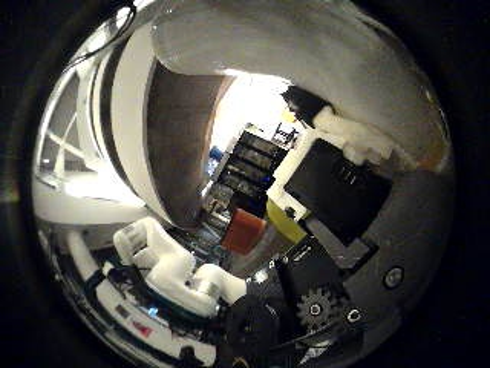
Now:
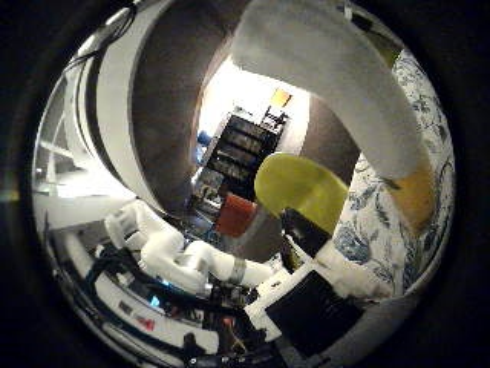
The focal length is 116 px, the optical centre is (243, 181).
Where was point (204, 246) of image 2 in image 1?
[215, 269]
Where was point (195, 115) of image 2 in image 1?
[208, 129]
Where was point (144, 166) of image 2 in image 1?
[156, 177]
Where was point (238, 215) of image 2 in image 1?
[246, 232]
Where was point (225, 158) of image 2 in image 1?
[236, 173]
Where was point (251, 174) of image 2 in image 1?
[261, 190]
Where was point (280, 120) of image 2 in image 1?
[291, 136]
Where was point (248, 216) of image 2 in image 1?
[257, 234]
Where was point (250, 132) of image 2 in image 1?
[261, 148]
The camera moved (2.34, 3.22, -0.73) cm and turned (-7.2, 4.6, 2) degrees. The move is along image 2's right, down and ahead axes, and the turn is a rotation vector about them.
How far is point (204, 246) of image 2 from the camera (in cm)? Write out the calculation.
In image 1: (215, 269)
Lens distortion: too large to triangulate
Depth by eye ≈ 34.4 cm
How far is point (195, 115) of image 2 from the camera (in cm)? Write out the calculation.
In image 1: (208, 129)
Lens distortion: too large to triangulate
Depth by eye ≈ 256.3 cm
